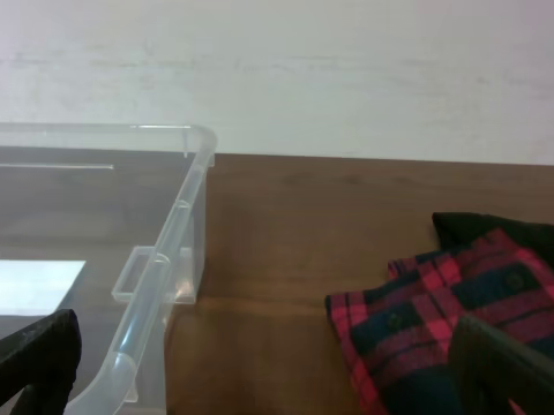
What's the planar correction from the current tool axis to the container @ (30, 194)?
left 238 millimeters; down 74 millimeters

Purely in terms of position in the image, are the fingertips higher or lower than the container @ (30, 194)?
lower

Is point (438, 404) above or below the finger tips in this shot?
below

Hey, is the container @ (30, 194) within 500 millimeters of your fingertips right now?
yes

